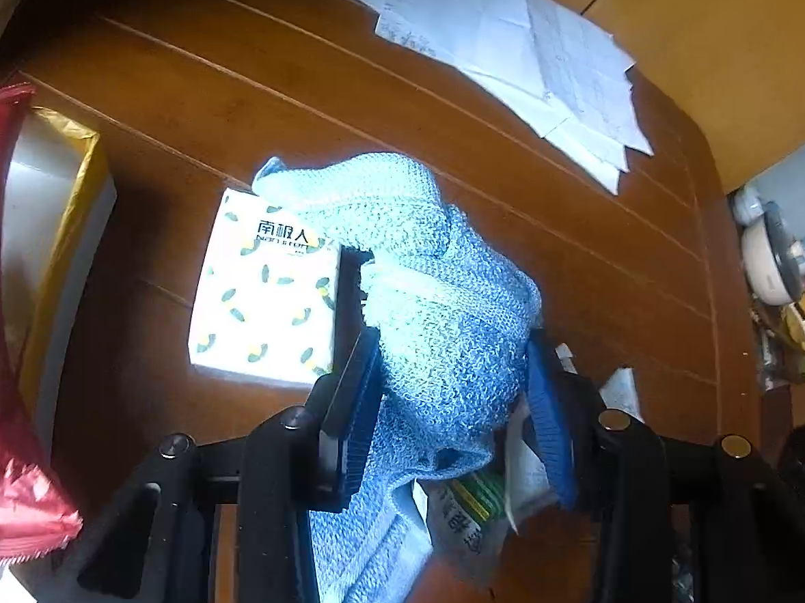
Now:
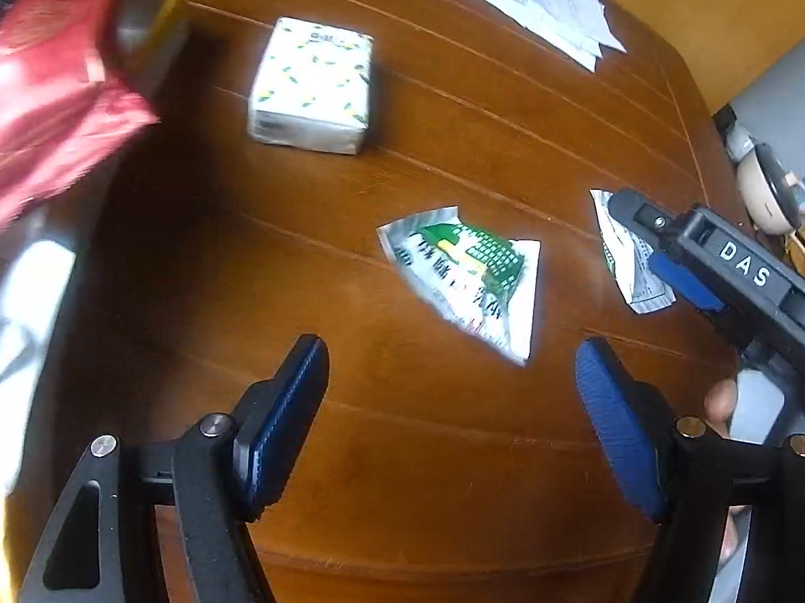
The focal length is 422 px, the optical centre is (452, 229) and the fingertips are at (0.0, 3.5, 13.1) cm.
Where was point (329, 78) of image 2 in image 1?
[283, 309]
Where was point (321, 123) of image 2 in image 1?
[273, 382]
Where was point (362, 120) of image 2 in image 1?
[327, 372]
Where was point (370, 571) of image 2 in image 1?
out of view
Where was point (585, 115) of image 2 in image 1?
[601, 264]
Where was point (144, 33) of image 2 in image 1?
[42, 266]
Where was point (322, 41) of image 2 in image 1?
[276, 239]
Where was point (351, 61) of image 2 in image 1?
[313, 274]
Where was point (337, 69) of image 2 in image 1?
[294, 291]
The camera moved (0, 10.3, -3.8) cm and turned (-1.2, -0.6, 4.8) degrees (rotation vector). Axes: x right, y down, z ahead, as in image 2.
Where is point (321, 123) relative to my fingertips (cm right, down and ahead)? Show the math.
In image 1: (273, 382)
Lens distortion: too large to triangulate
Estimated depth ≈ 17.3 cm
Right of the camera ≈ -5.7 cm
Down from the camera ≈ -4.6 cm
From the fingertips = (right, down, depth) - fingertips = (-5.7, -4.6, 17.3) - (0.0, 3.5, 13.1) = (-5.7, -8.1, 4.2) cm
Between the fingers? no
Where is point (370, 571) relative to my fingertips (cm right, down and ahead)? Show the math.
In image 1: out of view, so can't triangulate
Estimated depth ≈ 11.7 cm
Right of the camera ≈ -3.1 cm
Down from the camera ≈ 12.9 cm
From the fingertips = (right, down, depth) - fingertips = (-3.1, 12.9, 11.7) - (0.0, 3.5, 13.1) = (-3.1, 9.4, -1.4) cm
Between the fingers? no
